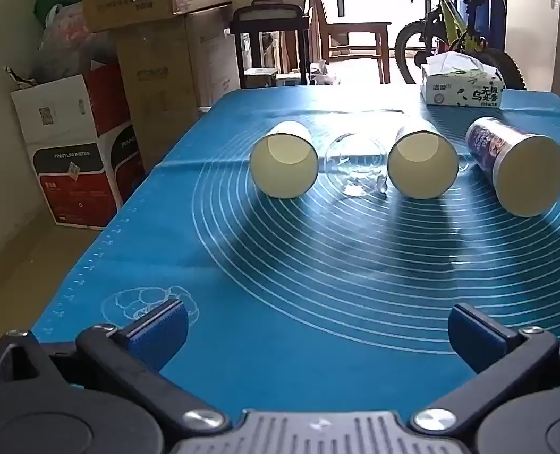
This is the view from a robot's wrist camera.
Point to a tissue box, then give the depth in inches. (463, 87), 22 inches
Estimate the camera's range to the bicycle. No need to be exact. 50 inches
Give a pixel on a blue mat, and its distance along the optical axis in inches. (321, 267), 12 inches
